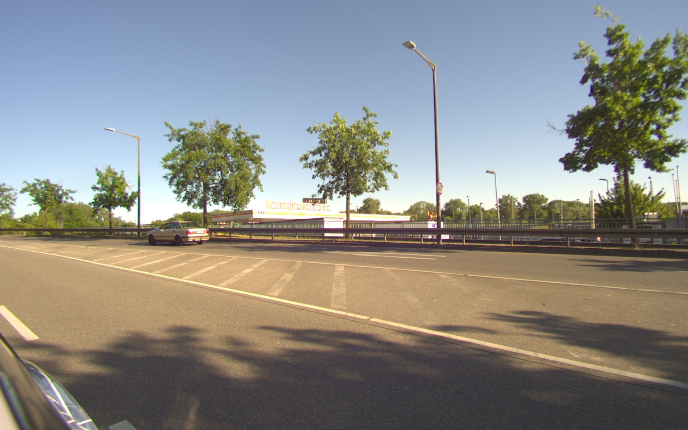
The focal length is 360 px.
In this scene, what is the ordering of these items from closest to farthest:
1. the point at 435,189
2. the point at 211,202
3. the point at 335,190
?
the point at 435,189 → the point at 335,190 → the point at 211,202

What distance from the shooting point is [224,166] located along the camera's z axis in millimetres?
25789

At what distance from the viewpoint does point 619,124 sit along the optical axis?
13660mm

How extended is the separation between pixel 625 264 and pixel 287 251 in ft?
40.1

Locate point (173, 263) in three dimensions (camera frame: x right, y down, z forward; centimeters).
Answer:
(-572, 167, 1243)

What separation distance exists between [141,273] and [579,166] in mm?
15733

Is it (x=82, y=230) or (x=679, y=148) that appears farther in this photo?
(x=82, y=230)

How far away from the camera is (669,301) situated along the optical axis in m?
5.93

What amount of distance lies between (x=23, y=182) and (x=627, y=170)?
50331mm

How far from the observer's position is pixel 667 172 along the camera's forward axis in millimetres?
12163

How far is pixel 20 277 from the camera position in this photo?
32.6ft

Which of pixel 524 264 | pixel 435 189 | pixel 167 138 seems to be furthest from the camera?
pixel 167 138

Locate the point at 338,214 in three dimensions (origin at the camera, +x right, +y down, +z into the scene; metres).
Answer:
(-0.04, 0.09, 46.77)

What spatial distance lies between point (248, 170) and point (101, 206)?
16.8 meters

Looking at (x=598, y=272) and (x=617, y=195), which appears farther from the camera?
(x=617, y=195)

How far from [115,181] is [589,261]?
36479 millimetres

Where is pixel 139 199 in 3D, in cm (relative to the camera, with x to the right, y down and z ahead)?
(-1699, -118, 3050)

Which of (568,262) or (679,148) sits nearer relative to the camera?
(568,262)

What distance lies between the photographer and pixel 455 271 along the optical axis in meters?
9.42

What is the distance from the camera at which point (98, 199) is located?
3336 centimetres

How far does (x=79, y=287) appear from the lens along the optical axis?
27.0ft

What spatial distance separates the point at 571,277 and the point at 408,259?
16.4 feet

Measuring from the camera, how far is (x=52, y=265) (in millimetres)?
12660
